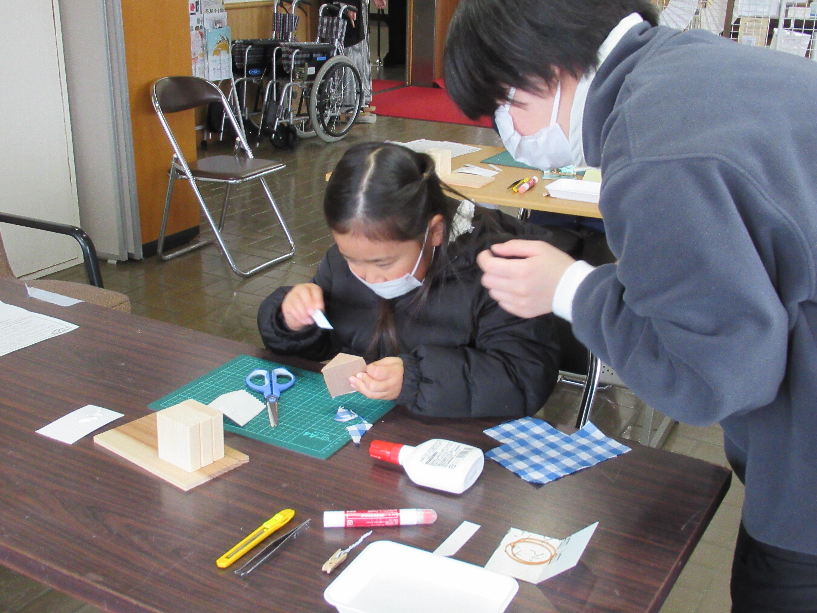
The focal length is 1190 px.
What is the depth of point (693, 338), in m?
1.21
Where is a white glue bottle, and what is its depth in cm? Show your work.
Location: (434, 462)
Endpoints: (368, 449), (481, 471)
Apparent size = √((481 - 368)² + (471 - 449)²) = 115 px
Real size ≈ 14.7 cm
Depth = focal length × real size / apparent size = 1190 × 14.7 / 115 = 152.1 cm
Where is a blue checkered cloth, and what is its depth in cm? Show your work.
Location: (548, 449)
Endpoints: (486, 453), (627, 451)
Apparent size = √((627 - 486)² + (453 - 451)²) = 141 px
Real size ≈ 19.0 cm
Depth = focal length × real size / apparent size = 1190 × 19.0 / 141 = 160.4 cm
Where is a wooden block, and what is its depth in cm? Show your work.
Location: (148, 453)
Endpoints: (97, 434), (244, 463)
Apparent size = √((244 - 97)² + (463 - 434)²) = 150 px
Real size ≈ 19.8 cm
Depth = focal length × real size / apparent size = 1190 × 19.8 / 150 = 157.1 cm
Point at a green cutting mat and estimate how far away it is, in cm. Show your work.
Location: (292, 407)
Endpoints: (148, 404), (373, 422)
Apparent size = √((373 - 148)² + (422 - 404)²) = 226 px
Real size ≈ 32.4 cm
Depth = focal length × real size / apparent size = 1190 × 32.4 / 226 = 170.6 cm
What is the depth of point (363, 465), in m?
1.57
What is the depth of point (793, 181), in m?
1.20
